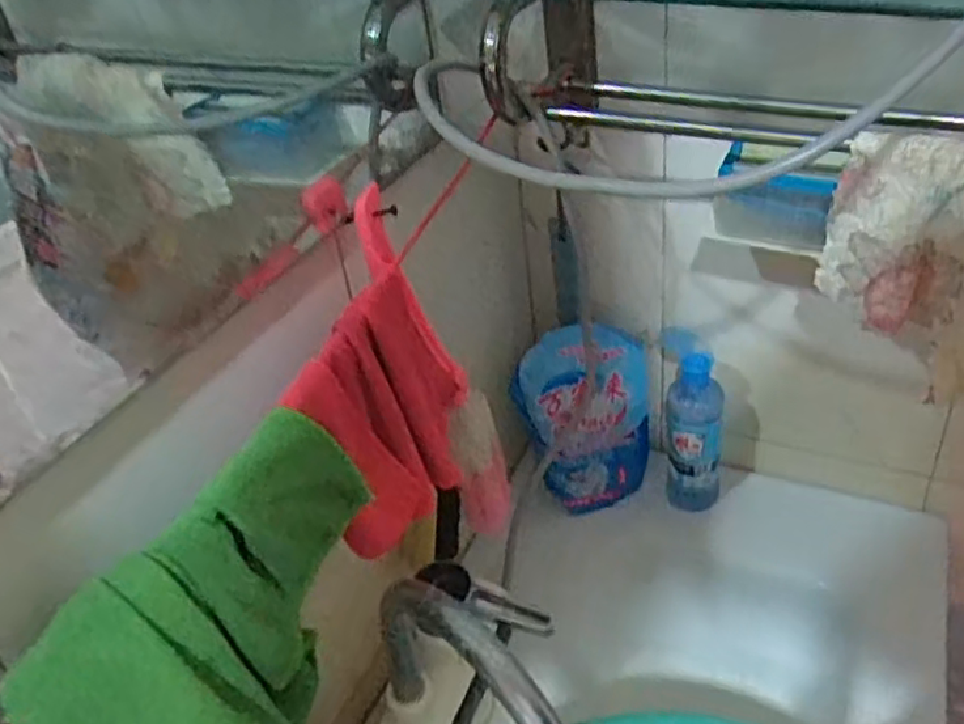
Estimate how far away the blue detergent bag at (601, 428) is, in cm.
75.2
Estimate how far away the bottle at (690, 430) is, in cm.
75.0
